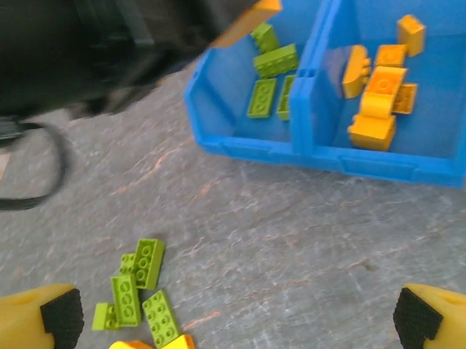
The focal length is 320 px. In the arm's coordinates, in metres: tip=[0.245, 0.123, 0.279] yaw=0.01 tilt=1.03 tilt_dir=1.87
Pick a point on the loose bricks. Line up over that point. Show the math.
Loose bricks: at (161, 320)
Going straight down, the gripper lands at: (358, 337)
Gap right in the image ~ -0.222 m
Gap up in the image ~ 0.022 m
Image right, in the arm's axes = (cos(yaw), sin(yaw)) = (cos(0.01), sin(0.01)) = (1.000, 0.010)
Image up, in the arm's axes = (-sin(yaw), cos(yaw)) = (-0.010, 1.000)
Move = gap right * image right + gap up * image up = -0.222 * (1.000, 0.010) + 0.022 * (-0.010, 1.000) = (-0.222, 0.020) m
Goal = tip + move = (0.245, 0.123) + (-0.222, 0.020) = (0.023, 0.143) m
Length of the move = sqrt((-0.222)**2 + 0.020**2) = 0.223 m
Lined up before moving (within 0.02 m)? 0.223 >= 0.02, so no
